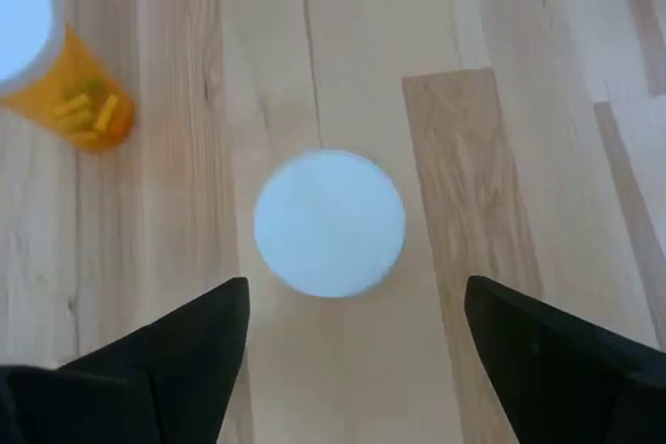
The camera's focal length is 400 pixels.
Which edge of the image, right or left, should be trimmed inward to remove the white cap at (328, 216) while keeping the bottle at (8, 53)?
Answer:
right
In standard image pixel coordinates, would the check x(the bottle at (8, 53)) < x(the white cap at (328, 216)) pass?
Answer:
yes
